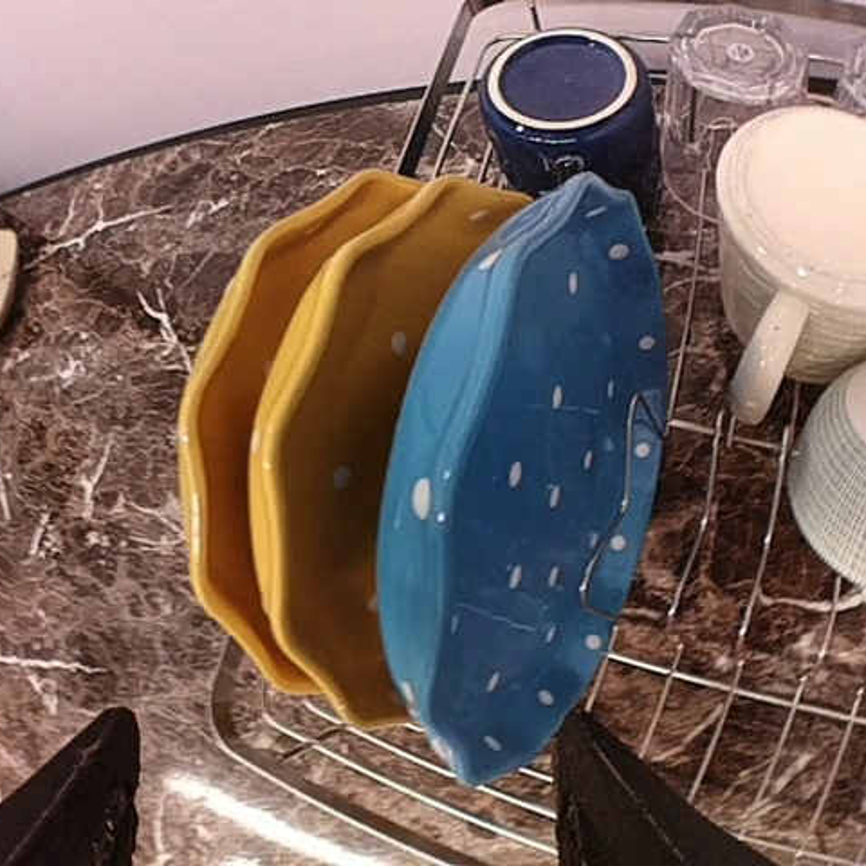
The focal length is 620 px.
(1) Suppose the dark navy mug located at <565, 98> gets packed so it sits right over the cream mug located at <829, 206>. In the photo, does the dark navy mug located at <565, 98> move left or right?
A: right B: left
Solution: A
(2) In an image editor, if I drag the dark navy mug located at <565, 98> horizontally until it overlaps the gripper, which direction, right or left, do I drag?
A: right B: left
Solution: B
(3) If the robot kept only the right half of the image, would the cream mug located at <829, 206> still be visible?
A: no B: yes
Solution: B
